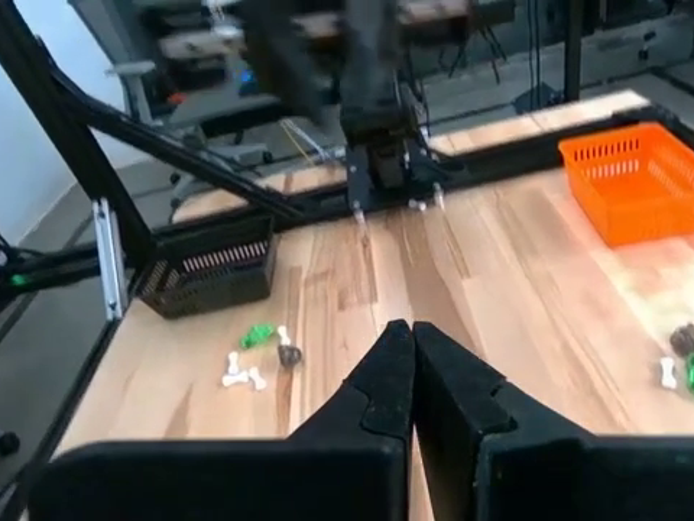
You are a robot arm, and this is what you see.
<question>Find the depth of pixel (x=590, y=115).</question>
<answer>Around 27.0 in.</answer>
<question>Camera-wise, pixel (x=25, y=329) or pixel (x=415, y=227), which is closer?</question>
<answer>Pixel (x=415, y=227).</answer>
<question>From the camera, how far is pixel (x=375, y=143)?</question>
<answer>Around 23.2 in.</answer>
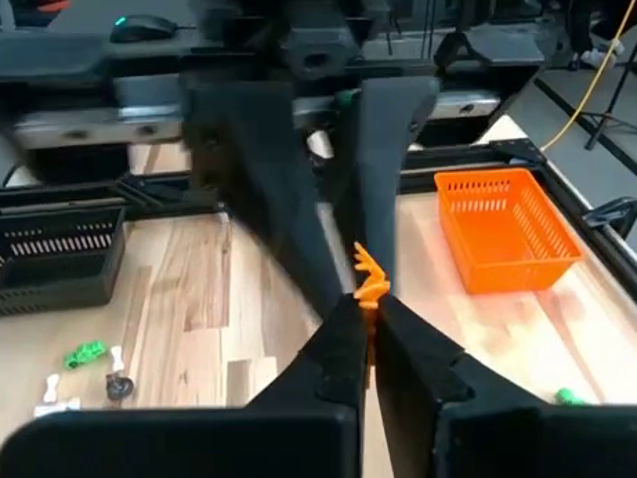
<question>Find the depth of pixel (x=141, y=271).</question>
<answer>Around 19.6 in.</answer>
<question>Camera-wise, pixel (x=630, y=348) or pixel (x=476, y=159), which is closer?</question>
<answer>Pixel (x=630, y=348).</answer>
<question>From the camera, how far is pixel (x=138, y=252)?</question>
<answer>Around 20.5 in.</answer>
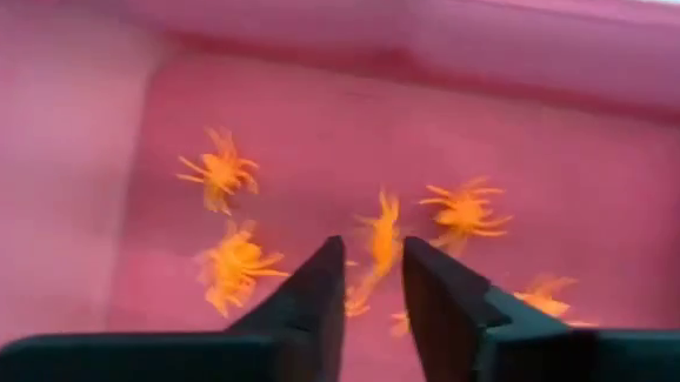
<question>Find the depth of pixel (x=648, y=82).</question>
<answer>Around 4.7 in.</answer>
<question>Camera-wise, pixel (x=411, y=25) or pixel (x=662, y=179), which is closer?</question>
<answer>Pixel (x=411, y=25).</answer>
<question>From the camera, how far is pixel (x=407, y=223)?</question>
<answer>Around 6.1 in.</answer>
